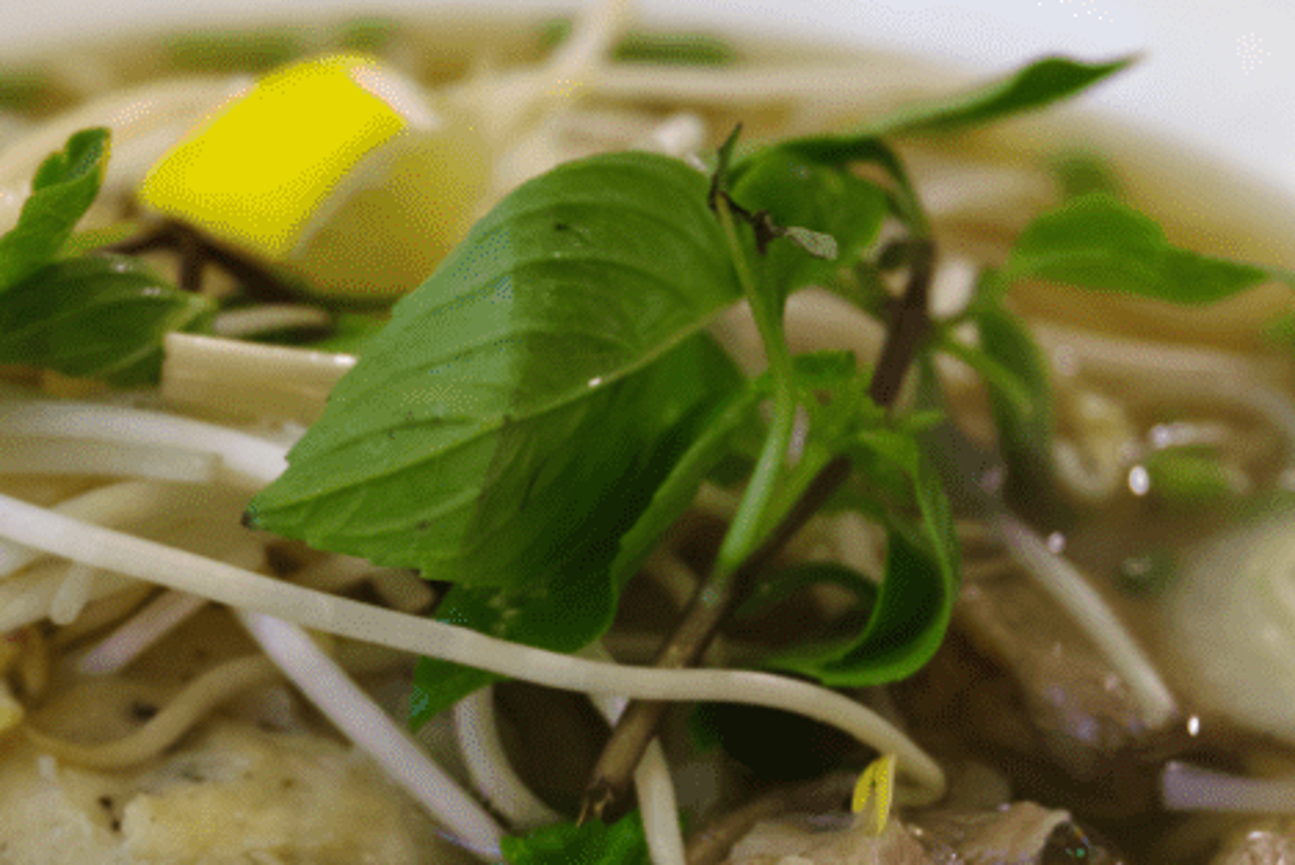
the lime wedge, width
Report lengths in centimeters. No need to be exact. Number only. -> 3
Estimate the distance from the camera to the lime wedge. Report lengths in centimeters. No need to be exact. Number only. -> 26
